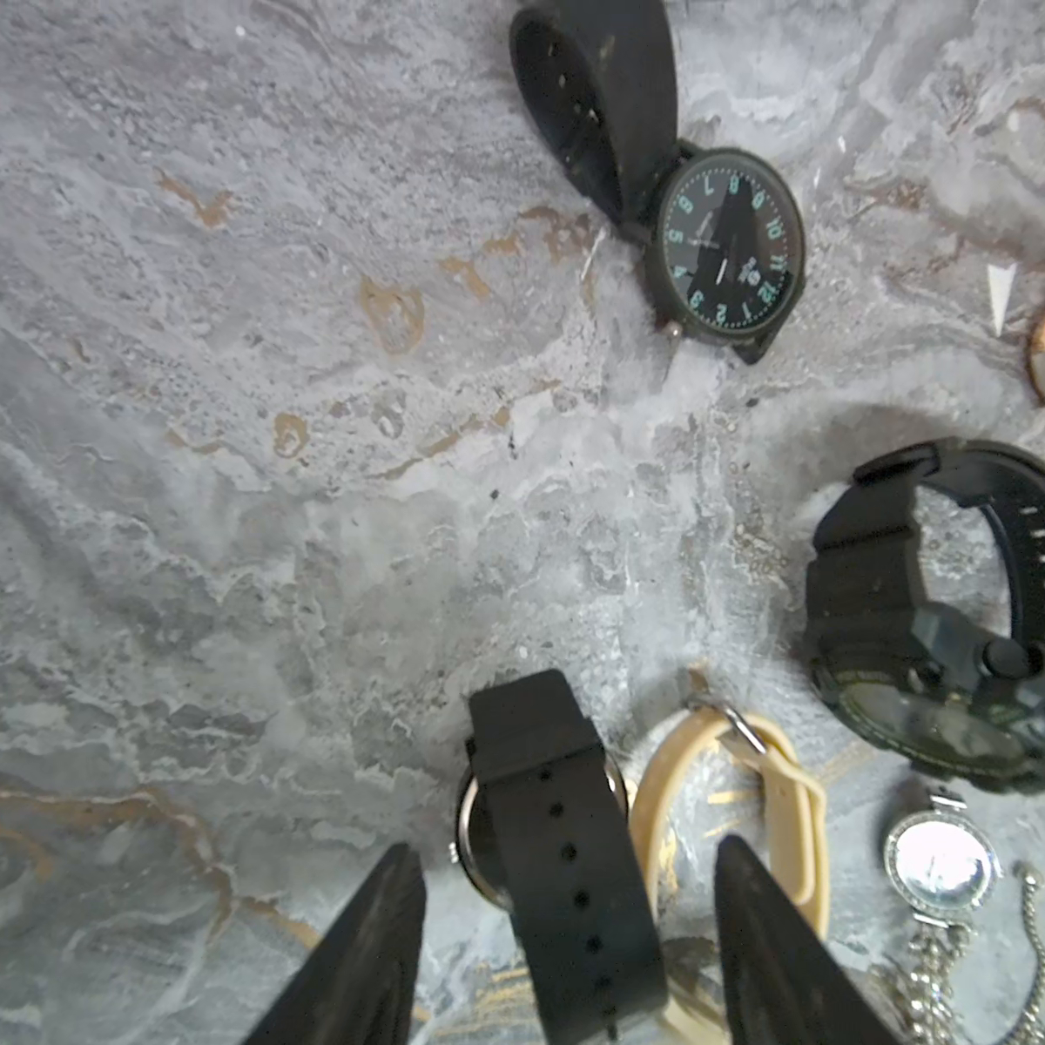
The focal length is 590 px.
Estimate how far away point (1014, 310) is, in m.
0.167
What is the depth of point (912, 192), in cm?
15.9
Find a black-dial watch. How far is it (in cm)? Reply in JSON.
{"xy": [992, 705], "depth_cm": 10.9}
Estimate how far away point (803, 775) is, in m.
0.131
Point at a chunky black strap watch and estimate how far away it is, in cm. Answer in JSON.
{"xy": [568, 868], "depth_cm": 9.0}
